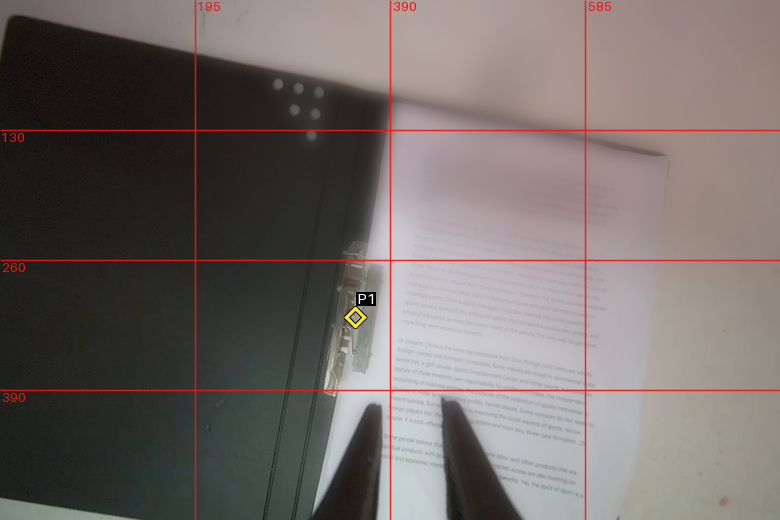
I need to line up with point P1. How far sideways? left: 1.4 inches
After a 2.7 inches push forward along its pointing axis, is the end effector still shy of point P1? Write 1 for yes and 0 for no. 1
